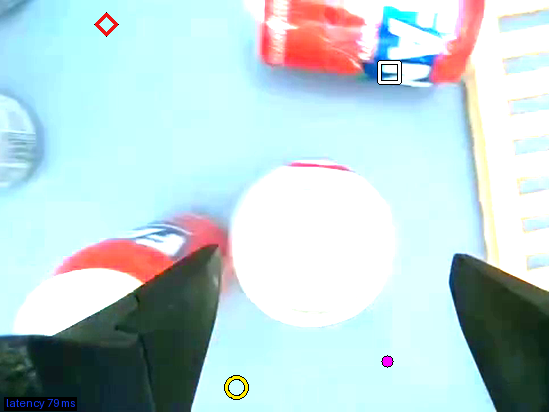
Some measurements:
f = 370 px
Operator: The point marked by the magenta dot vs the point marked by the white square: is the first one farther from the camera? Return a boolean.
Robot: true
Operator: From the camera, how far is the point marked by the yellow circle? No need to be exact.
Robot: 251 mm
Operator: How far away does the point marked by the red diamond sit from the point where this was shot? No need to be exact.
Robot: 244 mm
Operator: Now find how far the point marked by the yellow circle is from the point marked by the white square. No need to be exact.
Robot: 216 mm
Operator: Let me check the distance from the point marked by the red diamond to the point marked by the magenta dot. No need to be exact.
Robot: 286 mm
